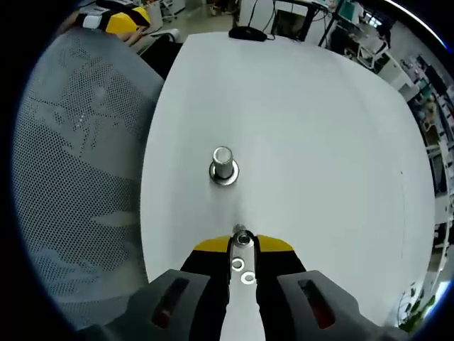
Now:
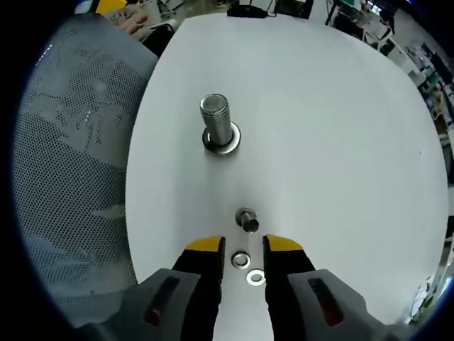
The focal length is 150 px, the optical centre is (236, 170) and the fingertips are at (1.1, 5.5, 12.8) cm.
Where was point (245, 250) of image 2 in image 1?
[239, 256]
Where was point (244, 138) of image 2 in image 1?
[242, 171]
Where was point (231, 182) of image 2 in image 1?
[230, 208]
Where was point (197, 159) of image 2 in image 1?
[203, 187]
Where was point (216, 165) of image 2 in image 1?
[218, 194]
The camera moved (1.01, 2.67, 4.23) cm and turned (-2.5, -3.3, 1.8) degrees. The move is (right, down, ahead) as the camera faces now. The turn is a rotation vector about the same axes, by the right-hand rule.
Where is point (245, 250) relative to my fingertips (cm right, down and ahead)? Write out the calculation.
Match in image 1: (239, 256)
Lens distortion: too large to triangulate
Depth ≈ 13.6 cm
Right of the camera ≈ 0.9 cm
Down from the camera ≈ 8.1 cm
From the fingertips = (right, down, depth) - fingertips = (0.9, 8.1, 13.6) - (1.1, 5.5, 12.8) = (-0.2, 2.6, 0.8) cm
Between the fingers? no
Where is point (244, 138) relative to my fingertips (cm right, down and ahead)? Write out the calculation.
Match in image 1: (242, 171)
Lens distortion: small
Without the rotation = (242, 171) rotated by (2.5, 3.3, -1.8) degrees = (251, 164)
Disparity in y = 164 - 138 = 26 px
Pixels from centre = 164 - 170 = -6 px
Depth = (focal length * move down - pixels from centre * move ahead) / disparity = (150 * 2.67 - (-6) * 4.23) / 26 = (400.5 - (-25.38)) / 26 = 425.88 / 26 = 16.4 cm
Right of the camera = (x - centre x) * depth / focal length = (244 - 236) * 16.4 / 150 = 0.9 cm
Down from the camera = (y - centre y) * depth / focal length = (138 - 170) * 16.4 / 150 = -3.5 cm
From the fingertips = (right, down, depth) - fingertips = (0.9, -3.5, 16.4) - (1.1, 5.5, 12.8) = (-0.2, -9.0, 3.6) cm
Between the fingers? no
